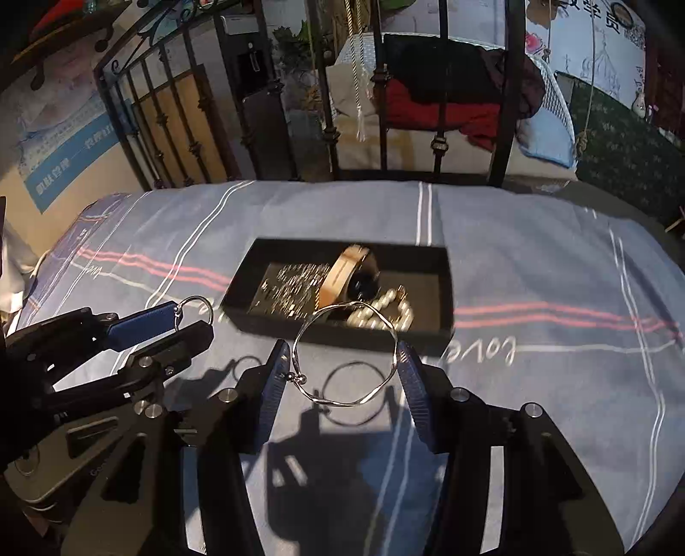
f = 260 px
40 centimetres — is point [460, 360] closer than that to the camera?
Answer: yep
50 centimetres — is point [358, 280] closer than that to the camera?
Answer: yep
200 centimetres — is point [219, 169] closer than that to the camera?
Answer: yep
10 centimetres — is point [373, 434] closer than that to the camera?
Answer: nope
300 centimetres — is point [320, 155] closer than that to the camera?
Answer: yep
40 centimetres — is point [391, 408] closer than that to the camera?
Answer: yep
